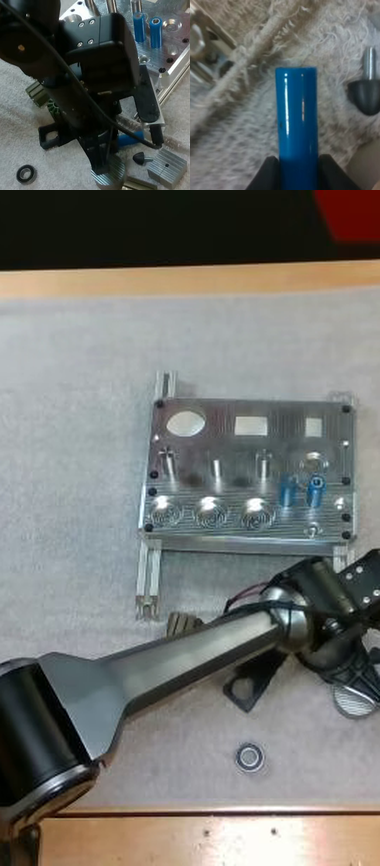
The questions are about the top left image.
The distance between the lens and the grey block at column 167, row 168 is 17.0 inches.
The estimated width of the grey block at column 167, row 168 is 1.8 inches.
